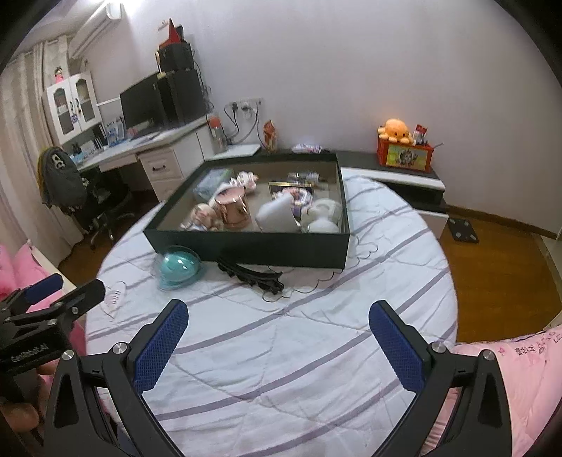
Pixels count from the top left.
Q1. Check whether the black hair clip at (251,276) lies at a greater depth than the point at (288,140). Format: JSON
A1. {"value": false}

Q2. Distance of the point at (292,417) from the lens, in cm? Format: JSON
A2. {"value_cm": 14}

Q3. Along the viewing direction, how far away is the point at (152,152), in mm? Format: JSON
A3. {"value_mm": 1038}

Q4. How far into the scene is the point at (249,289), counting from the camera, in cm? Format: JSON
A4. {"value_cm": 25}

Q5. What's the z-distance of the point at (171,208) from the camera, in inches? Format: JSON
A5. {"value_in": 13}

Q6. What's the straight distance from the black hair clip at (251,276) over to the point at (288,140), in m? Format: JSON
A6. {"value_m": 1.35}

